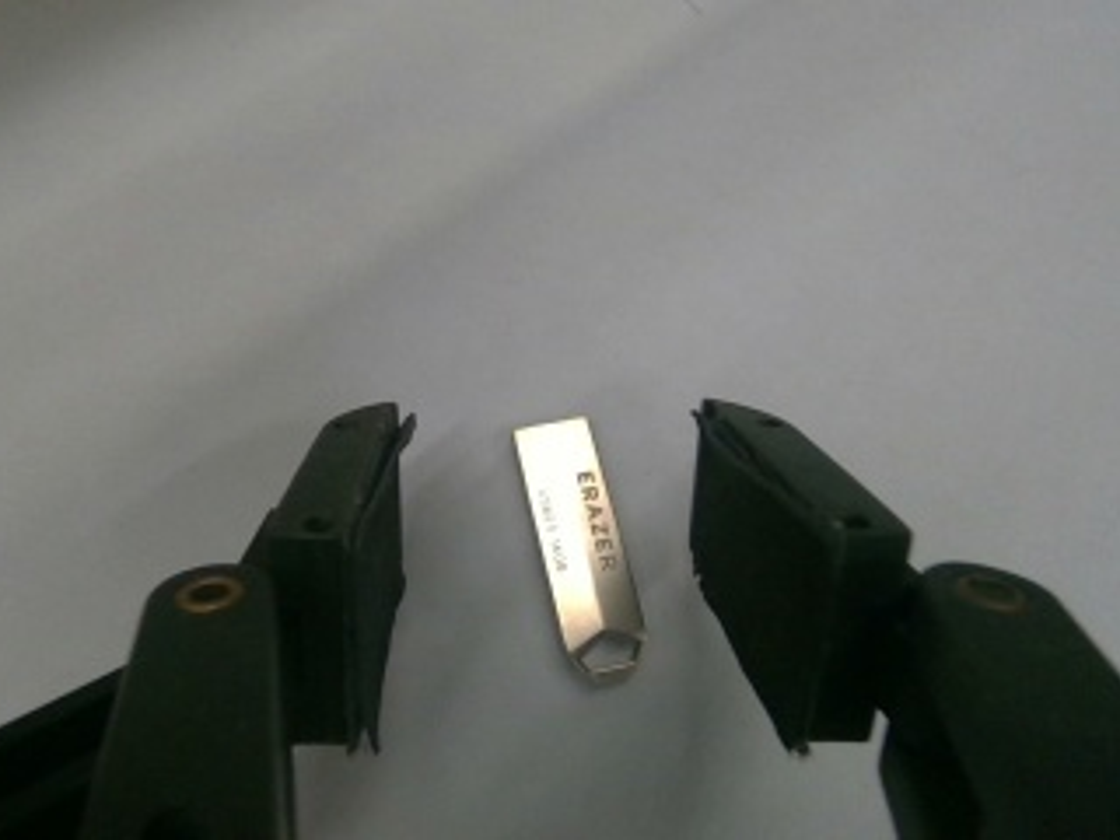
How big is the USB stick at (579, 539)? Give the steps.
Actual size ≈ 3.9 cm
Endpoints: (552, 424), (613, 679)
Size in the image = √((613 - 552)² + (679 - 424)²) = 262 px
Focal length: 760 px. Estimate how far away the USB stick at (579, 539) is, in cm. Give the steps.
Distance from the camera = focal length × actual size / size in the image = 760 × 3.9 / 262 = 11.3 cm
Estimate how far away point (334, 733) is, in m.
0.073
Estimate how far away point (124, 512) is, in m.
0.115
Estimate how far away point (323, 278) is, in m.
0.130
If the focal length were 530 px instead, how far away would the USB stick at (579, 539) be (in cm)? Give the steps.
Distance from the camera = focal length × actual size / size in the image = 530 × 3.9 / 262 = 7.9 cm
